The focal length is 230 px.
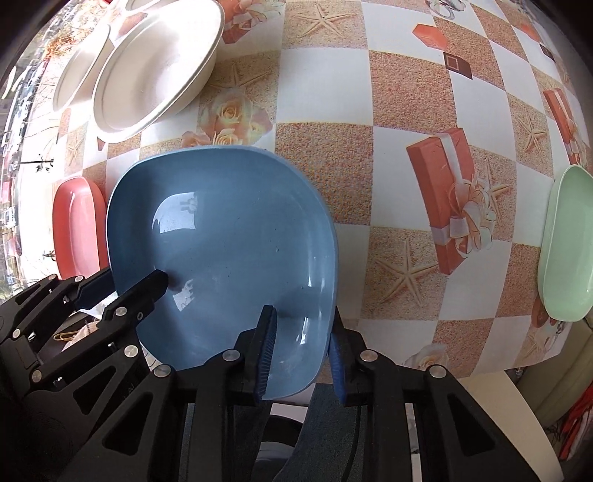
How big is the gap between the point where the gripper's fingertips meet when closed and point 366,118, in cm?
14.7

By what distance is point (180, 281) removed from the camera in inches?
5.18

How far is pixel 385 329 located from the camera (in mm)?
181

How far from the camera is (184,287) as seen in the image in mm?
132

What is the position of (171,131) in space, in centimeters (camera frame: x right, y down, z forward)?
(-11.6, -11.2, 16.5)

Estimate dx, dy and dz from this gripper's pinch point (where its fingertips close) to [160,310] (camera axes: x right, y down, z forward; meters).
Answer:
(-0.098, 0.003, 0.007)

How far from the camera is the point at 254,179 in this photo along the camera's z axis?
0.351ft

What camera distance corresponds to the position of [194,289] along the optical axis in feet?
0.429

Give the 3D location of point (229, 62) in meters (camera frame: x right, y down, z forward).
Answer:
(-0.061, -0.170, 0.145)

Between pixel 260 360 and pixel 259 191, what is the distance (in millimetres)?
78

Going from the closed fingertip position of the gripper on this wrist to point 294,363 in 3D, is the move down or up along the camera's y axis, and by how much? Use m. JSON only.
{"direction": "down", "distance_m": 0.030}

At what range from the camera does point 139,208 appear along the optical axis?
0.122m

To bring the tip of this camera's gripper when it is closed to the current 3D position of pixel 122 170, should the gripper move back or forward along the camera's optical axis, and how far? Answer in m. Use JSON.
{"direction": "forward", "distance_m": 0.050}

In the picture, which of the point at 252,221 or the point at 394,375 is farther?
the point at 252,221

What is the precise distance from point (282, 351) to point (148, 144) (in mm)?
220

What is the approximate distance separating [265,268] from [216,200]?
0.045 meters

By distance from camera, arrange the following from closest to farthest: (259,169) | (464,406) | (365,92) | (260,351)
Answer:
(464,406), (260,351), (259,169), (365,92)

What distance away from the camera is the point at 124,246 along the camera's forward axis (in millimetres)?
125

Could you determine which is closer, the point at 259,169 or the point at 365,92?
the point at 259,169

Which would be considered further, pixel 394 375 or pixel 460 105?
pixel 460 105

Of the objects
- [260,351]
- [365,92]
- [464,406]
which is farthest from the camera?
[365,92]

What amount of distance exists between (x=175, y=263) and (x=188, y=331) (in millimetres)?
47

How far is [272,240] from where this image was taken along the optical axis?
0.384 ft

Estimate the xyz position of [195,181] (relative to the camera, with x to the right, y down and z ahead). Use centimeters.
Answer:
(-5.6, -3.9, 11.3)

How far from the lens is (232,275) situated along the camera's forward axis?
125 mm

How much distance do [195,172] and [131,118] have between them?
0.161 metres

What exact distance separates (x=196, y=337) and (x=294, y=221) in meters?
0.102
